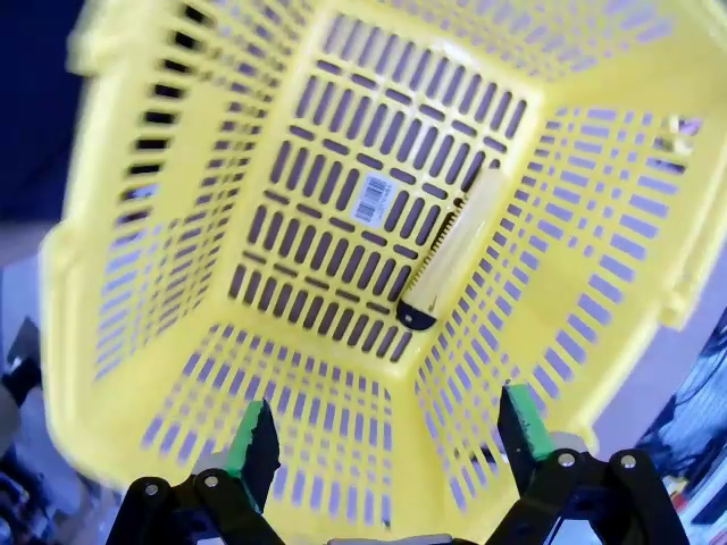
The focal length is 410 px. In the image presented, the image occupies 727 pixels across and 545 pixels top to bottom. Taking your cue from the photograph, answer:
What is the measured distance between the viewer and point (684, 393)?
57.9 cm

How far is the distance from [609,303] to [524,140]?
16.7 centimetres

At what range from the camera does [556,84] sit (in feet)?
0.831

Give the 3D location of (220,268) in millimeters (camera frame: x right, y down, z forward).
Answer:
(-116, -6, 325)

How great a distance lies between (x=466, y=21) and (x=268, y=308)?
0.884 feet

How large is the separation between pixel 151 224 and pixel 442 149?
0.215m

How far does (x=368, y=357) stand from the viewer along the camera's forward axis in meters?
0.360

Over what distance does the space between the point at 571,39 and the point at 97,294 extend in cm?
28.4

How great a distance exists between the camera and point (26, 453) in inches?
62.72

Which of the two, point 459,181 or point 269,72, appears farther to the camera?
point 459,181

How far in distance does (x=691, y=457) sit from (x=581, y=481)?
90.4 centimetres

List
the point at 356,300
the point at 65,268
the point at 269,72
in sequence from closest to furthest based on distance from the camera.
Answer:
the point at 65,268, the point at 269,72, the point at 356,300

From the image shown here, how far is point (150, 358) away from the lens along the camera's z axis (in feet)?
0.810

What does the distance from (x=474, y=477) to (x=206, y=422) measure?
17.3 cm

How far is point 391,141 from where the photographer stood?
0.298 metres

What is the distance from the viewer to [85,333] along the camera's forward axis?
0.167m

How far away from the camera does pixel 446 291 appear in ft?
1.080

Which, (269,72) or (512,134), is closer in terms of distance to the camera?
(269,72)

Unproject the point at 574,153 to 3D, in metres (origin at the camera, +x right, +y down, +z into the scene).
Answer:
(0.140, -0.081, 0.239)

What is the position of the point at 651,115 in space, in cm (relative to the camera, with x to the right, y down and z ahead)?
(15.9, -8.9, 17.5)

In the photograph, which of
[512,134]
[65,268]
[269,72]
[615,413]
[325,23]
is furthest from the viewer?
[615,413]

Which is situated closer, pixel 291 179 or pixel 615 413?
pixel 291 179

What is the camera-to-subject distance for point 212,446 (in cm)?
22.8
